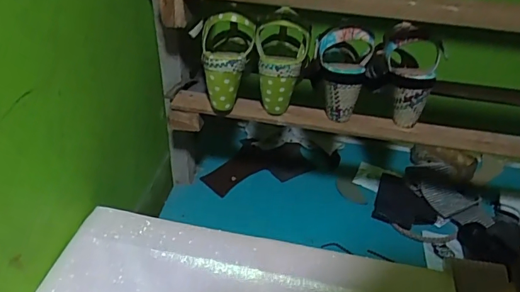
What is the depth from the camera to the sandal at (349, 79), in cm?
67.3
